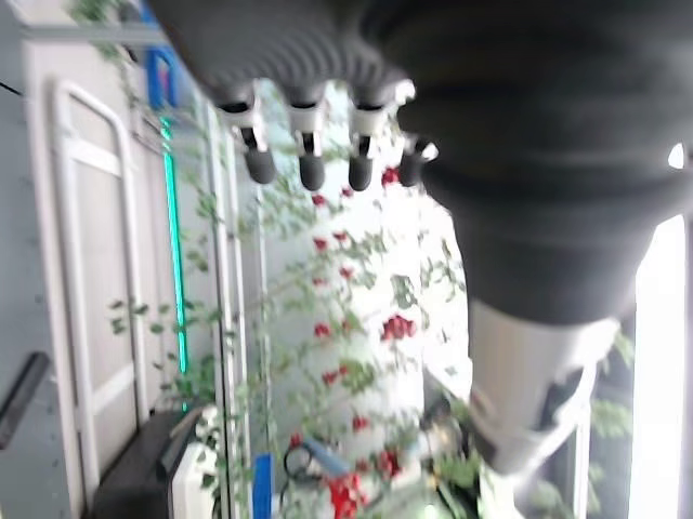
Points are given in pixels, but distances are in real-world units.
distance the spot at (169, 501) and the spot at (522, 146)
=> 155.6cm
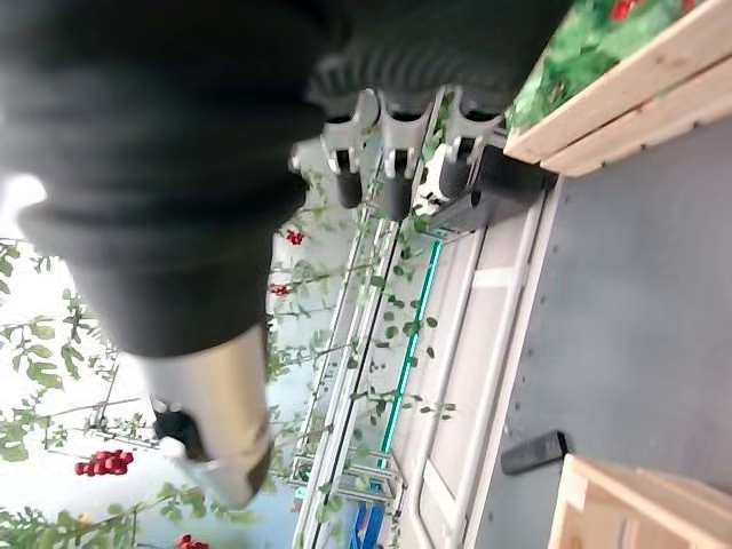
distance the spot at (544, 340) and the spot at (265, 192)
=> 55.7cm
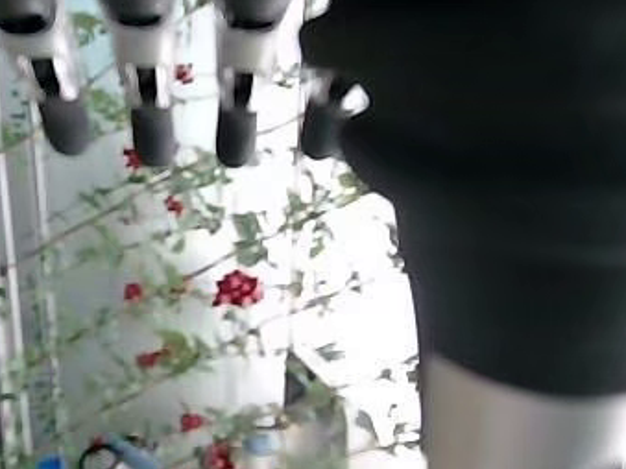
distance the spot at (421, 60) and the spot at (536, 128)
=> 1.5cm
